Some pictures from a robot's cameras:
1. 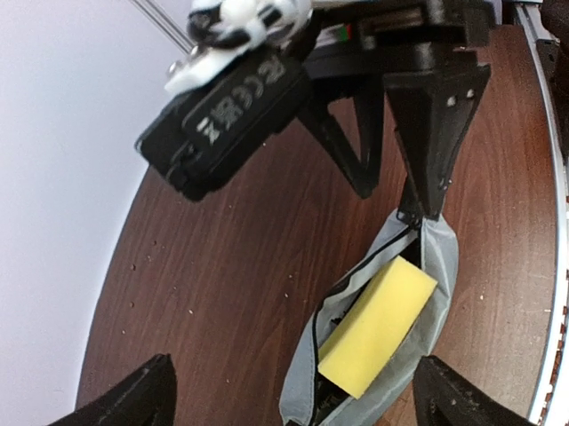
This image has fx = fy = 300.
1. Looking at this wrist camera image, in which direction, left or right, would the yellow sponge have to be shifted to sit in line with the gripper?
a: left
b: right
a
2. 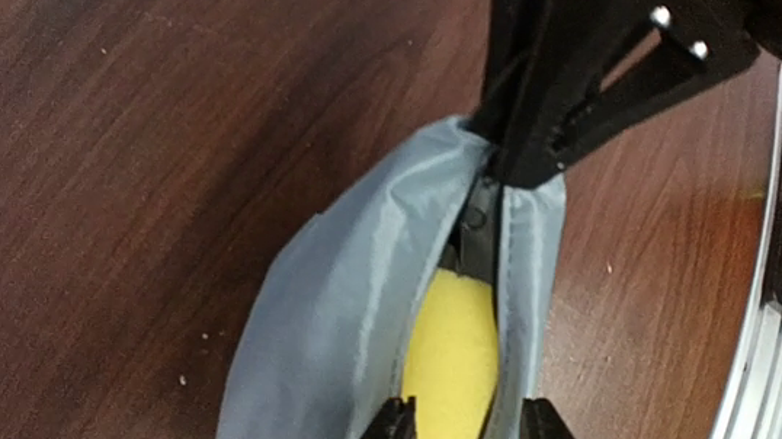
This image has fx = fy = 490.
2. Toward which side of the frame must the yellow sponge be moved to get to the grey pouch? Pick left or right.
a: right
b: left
b
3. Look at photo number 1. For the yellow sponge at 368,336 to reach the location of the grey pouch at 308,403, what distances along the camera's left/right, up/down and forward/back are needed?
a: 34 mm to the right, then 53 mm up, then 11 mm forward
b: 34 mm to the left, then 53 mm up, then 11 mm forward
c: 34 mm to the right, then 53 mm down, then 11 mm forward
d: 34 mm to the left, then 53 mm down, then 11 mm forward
d
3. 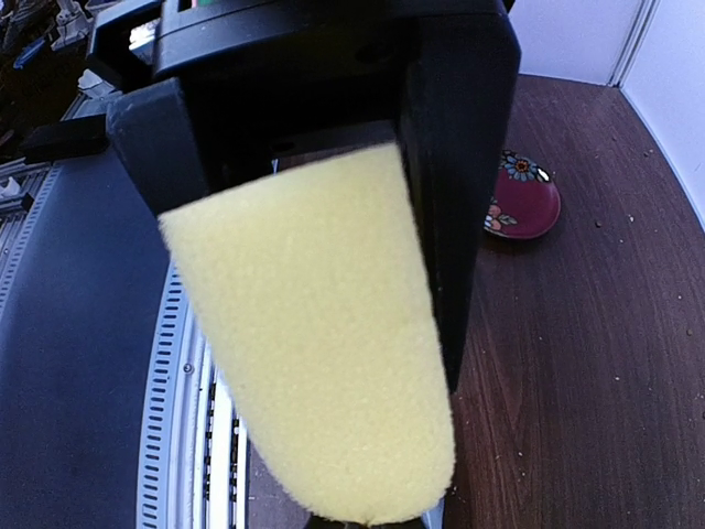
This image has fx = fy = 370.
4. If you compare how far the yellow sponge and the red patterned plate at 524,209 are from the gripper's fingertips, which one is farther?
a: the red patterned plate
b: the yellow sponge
a
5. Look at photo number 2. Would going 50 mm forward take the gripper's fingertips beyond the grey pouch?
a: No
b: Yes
b
